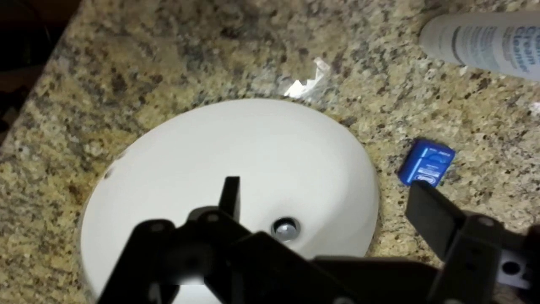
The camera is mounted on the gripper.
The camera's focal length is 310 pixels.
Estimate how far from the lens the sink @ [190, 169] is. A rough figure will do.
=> 37 centimeters
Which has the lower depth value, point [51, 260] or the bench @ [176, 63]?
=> The bench @ [176, 63]
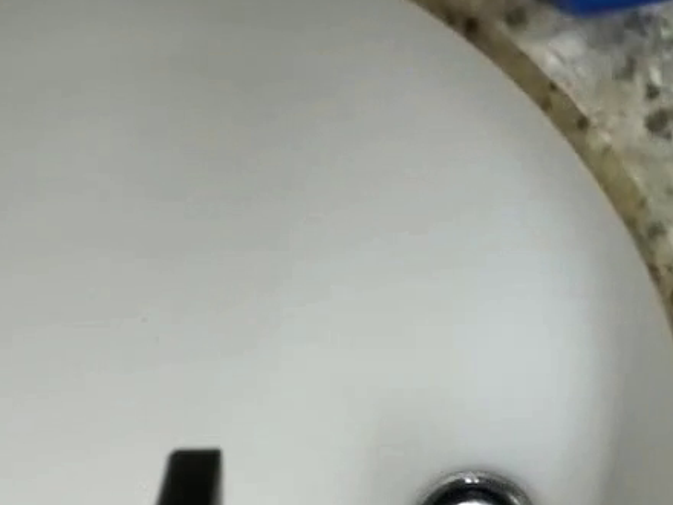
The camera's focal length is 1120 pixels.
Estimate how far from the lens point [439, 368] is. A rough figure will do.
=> 43 centimeters
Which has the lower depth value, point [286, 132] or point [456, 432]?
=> Point [286, 132]
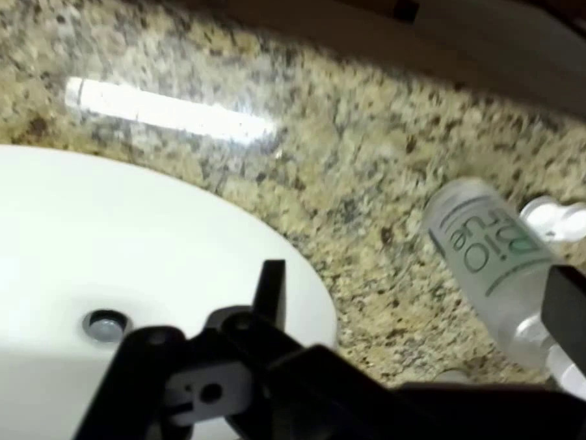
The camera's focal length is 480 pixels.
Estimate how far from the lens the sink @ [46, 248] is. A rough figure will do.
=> 41 centimeters
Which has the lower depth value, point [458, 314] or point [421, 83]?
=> Point [421, 83]
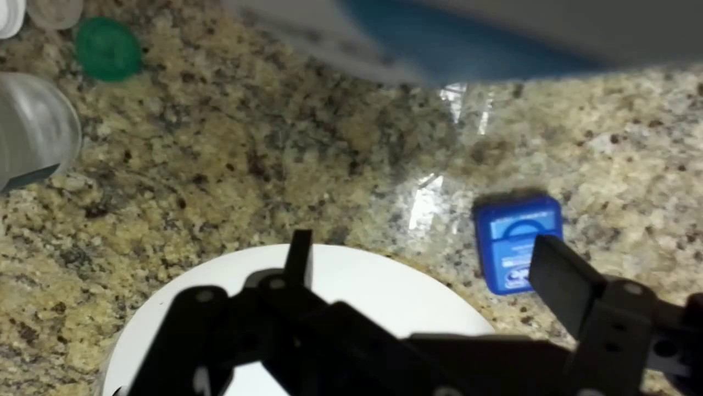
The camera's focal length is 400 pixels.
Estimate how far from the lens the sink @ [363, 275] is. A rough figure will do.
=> 24 centimeters
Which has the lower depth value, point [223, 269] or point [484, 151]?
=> Point [484, 151]
